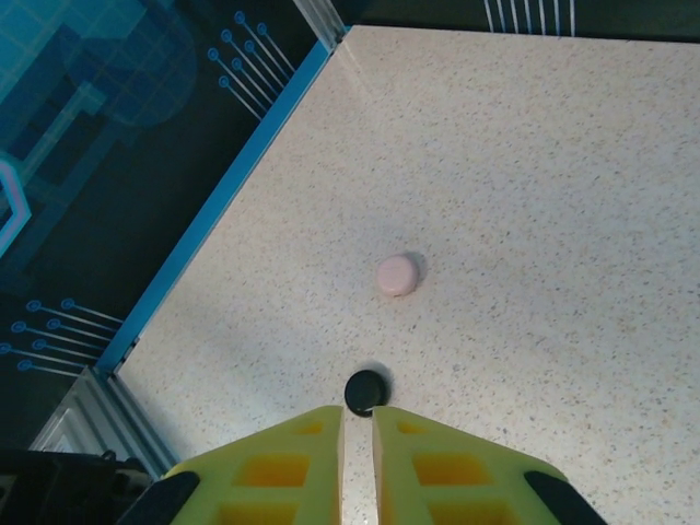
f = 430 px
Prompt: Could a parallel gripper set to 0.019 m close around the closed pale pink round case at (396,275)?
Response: No.

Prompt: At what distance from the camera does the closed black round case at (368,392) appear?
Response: About 44.1 cm.

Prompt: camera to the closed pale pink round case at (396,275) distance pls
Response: About 48.1 cm.

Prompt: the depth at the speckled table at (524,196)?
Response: About 46.7 cm.

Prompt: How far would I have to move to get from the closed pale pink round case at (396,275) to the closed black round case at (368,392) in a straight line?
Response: About 13.0 cm.

